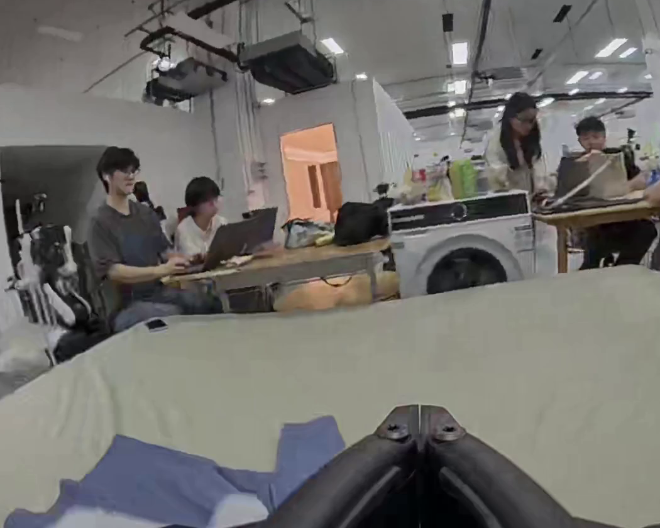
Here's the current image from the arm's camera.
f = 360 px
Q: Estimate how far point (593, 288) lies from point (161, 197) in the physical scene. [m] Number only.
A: 5.88
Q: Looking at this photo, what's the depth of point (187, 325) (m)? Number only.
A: 1.34
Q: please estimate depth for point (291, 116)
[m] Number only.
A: 6.50
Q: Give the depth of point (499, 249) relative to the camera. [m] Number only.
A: 1.33
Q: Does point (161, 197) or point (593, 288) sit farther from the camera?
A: point (161, 197)
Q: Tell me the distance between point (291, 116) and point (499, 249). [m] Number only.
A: 6.04
